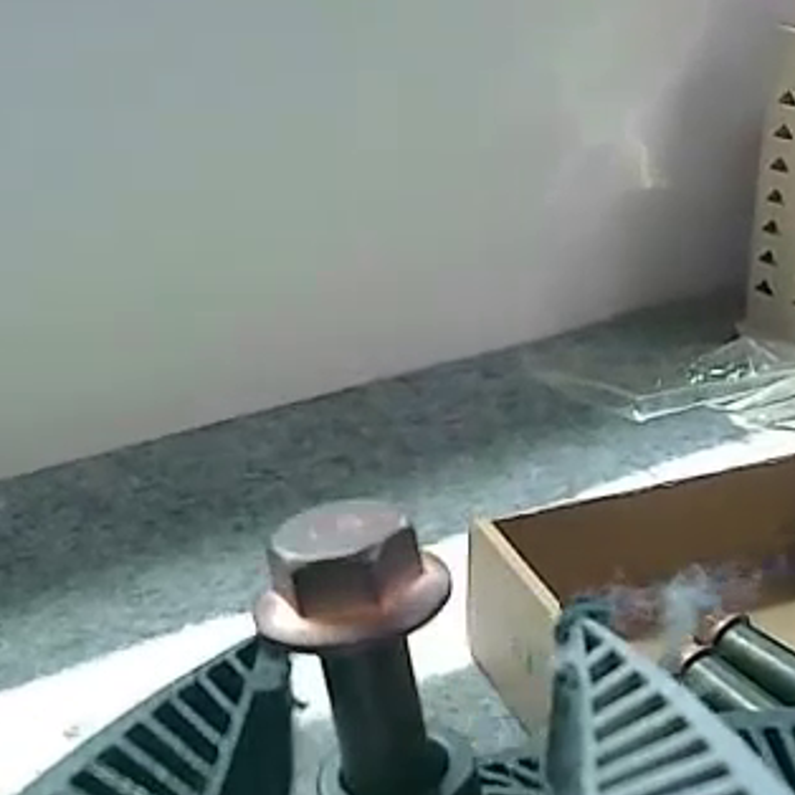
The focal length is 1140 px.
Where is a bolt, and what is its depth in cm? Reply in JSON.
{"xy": [353, 586], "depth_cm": 11.7}
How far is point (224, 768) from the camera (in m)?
0.106
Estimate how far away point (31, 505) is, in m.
0.476
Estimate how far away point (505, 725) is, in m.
0.349
